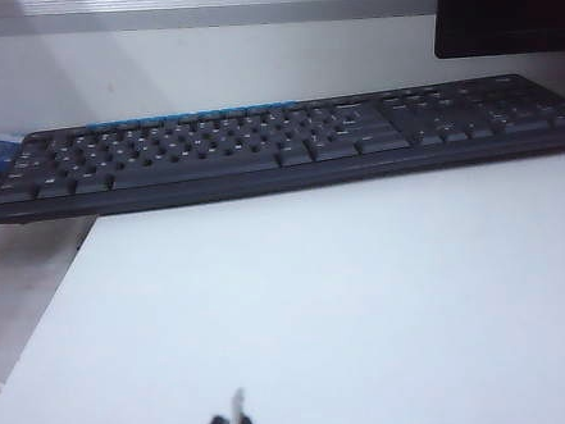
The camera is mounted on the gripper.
Input: What's the depth of the keyboard seen at (294, 137) in this frame? Use m. A rough figure will do.
Output: 0.43 meters.
Input: From the camera, how far is pixel (525, 109)? Use m. A rough figure will do.
Output: 0.45 meters.
Input: Let me know the depth of pixel (163, 162). Use m. A rough figure will do.
Output: 0.41 meters.
Input: Which one is less deep in the scene, pixel (429, 401) or pixel (365, 3)?
Output: Pixel (429, 401).
Input: Check if pixel (277, 4) is closer to camera than pixel (447, 365). (Y/N)
Output: N.
Input: More than 0.2 meters between the camera and pixel (250, 158)? (Y/N)
Output: Y.
Input: The keyboard seen at (294, 137) is how far from pixel (429, 401)? Use m. A rough figure will do.
Output: 0.24 meters.
